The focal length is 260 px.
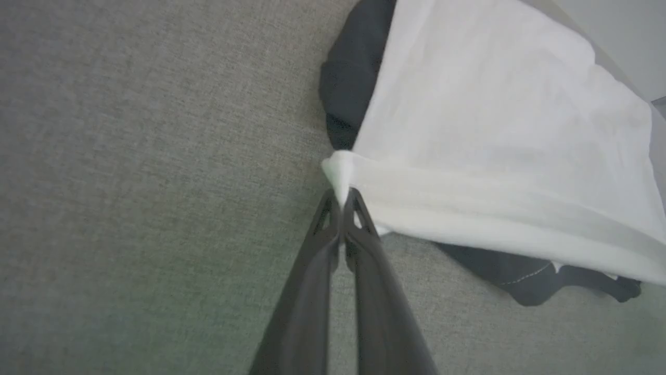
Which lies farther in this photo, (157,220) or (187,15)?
(187,15)

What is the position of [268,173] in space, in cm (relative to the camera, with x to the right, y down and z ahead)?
(-3.0, -0.2, 12.3)

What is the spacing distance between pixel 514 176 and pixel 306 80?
15.2 cm

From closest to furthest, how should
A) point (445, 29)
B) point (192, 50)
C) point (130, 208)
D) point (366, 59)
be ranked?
point (130, 208), point (192, 50), point (366, 59), point (445, 29)

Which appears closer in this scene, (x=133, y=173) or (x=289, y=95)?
(x=133, y=173)

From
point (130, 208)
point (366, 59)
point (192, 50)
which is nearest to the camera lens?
point (130, 208)

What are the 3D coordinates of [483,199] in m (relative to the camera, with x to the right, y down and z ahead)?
(0.096, 0.013, 0.161)

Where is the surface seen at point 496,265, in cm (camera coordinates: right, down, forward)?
(10.8, 5.7, 16.5)

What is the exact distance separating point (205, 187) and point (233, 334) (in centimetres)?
6.4

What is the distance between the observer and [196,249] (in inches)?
4.19

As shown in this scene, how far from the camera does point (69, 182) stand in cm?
9.2

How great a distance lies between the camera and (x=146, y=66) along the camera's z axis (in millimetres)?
108

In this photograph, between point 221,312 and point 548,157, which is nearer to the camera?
point 221,312

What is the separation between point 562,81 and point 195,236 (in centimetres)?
28.9

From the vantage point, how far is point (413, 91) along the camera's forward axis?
0.532 feet

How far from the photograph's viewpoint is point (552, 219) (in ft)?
0.568

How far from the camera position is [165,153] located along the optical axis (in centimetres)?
10.6

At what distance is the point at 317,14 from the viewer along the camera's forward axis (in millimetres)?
149

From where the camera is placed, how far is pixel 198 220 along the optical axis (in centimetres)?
10.9

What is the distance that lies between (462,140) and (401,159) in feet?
0.153

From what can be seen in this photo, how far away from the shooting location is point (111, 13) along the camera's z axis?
4.29 inches

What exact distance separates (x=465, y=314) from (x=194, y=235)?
0.536 ft

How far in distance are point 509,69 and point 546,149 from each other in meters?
0.067
